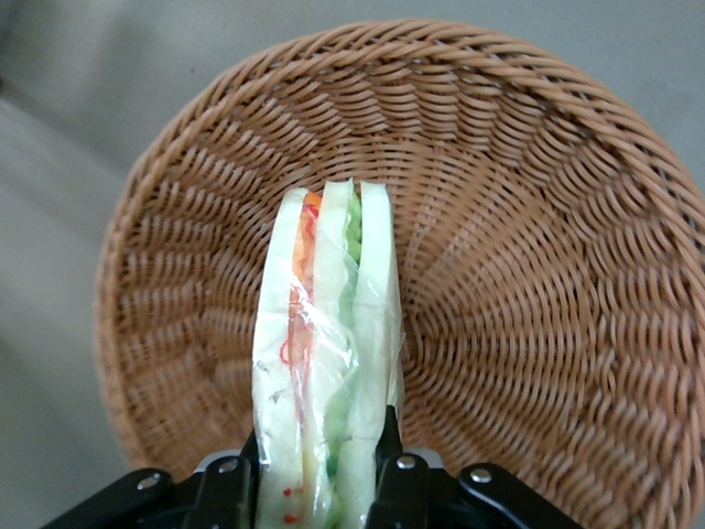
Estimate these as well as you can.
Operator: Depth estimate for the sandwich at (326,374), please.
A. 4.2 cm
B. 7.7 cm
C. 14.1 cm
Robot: C.
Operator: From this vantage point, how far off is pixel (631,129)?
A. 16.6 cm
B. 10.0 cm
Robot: A.
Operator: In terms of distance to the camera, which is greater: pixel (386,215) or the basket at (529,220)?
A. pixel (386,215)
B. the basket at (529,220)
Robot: B.
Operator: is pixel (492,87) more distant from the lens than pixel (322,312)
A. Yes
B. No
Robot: A.
